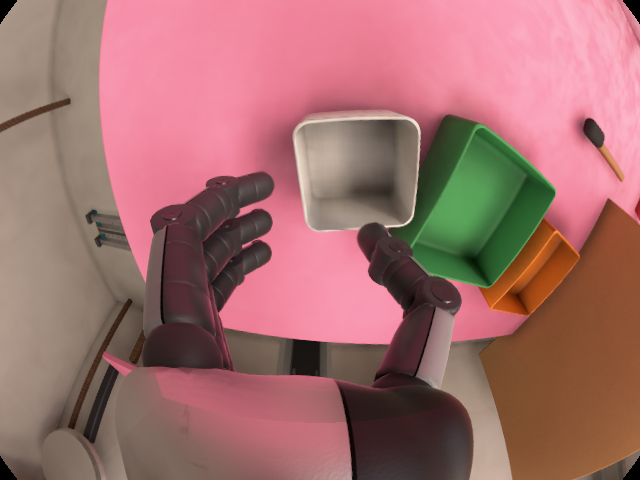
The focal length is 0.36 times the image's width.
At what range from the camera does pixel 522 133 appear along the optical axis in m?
0.152

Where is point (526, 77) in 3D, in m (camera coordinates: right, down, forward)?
(0.195, -0.153, 0.117)

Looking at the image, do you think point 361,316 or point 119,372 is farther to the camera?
point 119,372

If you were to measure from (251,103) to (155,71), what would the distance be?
102 mm

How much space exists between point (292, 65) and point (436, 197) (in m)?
0.144

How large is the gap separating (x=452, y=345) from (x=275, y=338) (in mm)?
1677

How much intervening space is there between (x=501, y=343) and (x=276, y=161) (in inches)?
24.25

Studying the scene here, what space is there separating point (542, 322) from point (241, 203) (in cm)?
56.8

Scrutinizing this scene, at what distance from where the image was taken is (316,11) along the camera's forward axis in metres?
0.111

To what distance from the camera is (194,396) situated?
0.026 meters

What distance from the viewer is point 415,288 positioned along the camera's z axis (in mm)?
94

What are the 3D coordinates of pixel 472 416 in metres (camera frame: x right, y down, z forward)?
(1.274, 1.474, 1.245)

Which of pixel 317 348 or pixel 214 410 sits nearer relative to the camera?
pixel 214 410

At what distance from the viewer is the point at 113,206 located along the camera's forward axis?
1030 mm

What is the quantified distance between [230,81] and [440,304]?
0.658 feet

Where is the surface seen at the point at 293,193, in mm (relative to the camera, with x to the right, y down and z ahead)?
(-23, -41, 202)

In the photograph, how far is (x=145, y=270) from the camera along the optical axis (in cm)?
26.8

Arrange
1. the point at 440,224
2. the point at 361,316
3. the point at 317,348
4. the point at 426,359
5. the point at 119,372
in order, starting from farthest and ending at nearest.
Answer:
the point at 119,372 > the point at 317,348 > the point at 361,316 > the point at 440,224 > the point at 426,359

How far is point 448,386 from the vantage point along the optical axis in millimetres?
1504

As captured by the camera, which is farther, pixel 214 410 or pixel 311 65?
pixel 311 65

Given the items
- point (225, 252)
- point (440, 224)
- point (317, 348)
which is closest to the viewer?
point (225, 252)

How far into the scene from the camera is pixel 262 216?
124mm

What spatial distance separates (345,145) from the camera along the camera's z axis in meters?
0.174
